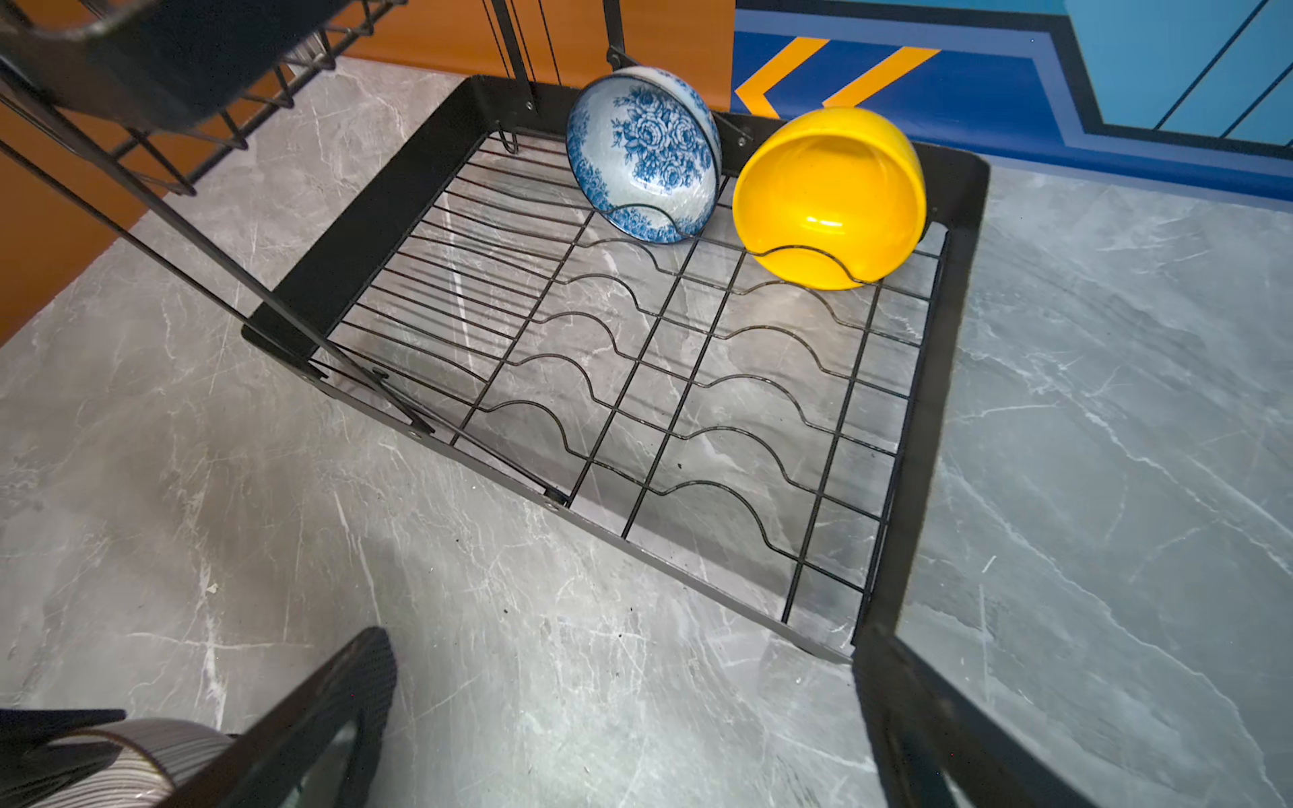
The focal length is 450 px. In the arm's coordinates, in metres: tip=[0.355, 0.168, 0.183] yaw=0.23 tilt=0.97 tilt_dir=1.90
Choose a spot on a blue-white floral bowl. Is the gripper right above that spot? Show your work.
Blue-white floral bowl: pixel (640, 130)
Going straight down, the gripper lands at: (675, 651)
Gap right in the picture ≈ -0.004 m
Gap up in the picture ≈ 0.325 m
Picture right, in the arm's axes = (cos(yaw), sin(yaw)) = (cos(0.23), sin(0.23)) = (0.974, 0.228)
Picture up, in the arm's axes = (-sin(yaw), cos(yaw)) = (-0.228, 0.974)
Move = gap right × picture right + gap up × picture up = -0.004 × (0.974, 0.228) + 0.325 × (-0.228, 0.974) = (-0.078, 0.316) m
Target = tip + move = (0.355, 0.168) + (-0.078, 0.316) = (0.277, 0.484) m
Length of the move = √((-0.078)² + 0.316²) = 0.325 m
Lined up (within 0.02 m)? 0.325 ≥ 0.02, so no
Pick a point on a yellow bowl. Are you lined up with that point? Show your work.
Yellow bowl: pixel (832, 180)
Going straight down, the gripper lands at: (675, 651)
Gap right in the picture ≈ 0.120 m
Gap up in the picture ≈ 0.249 m
Picture right, in the arm's axes = (cos(yaw), sin(yaw)) = (cos(0.23), sin(0.23)) = (0.974, 0.228)
Picture up, in the arm's axes = (-sin(yaw), cos(yaw)) = (-0.228, 0.974)
Move = gap right × picture right + gap up × picture up = 0.120 × (0.974, 0.228) + 0.249 × (-0.228, 0.974) = (0.060, 0.270) m
Target = tip + move = (0.355, 0.168) + (0.060, 0.270) = (0.415, 0.438) m
Length of the move = √(0.060² + 0.270²) = 0.277 m
Lined up (within 0.02 m)? 0.277 ≥ 0.02, so no
